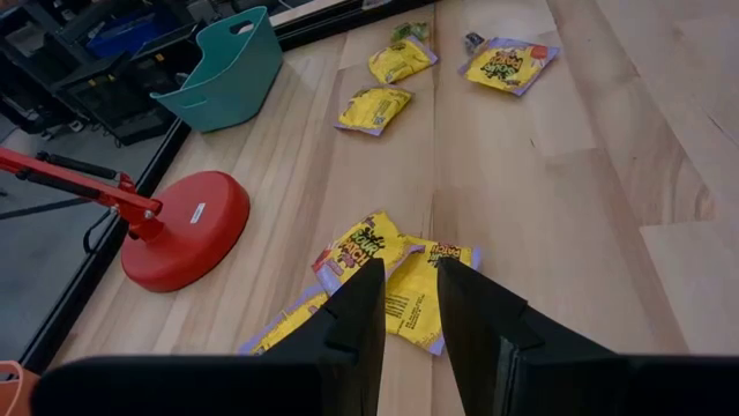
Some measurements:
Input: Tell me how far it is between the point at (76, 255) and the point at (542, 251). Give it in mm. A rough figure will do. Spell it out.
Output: two thousand five hundred ninety millimetres
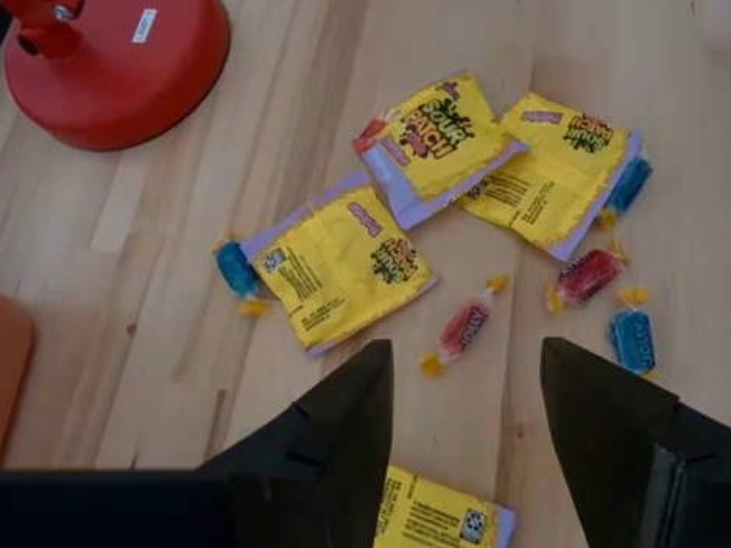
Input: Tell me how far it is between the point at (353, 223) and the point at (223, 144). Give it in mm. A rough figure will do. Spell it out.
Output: one hundred eleven millimetres
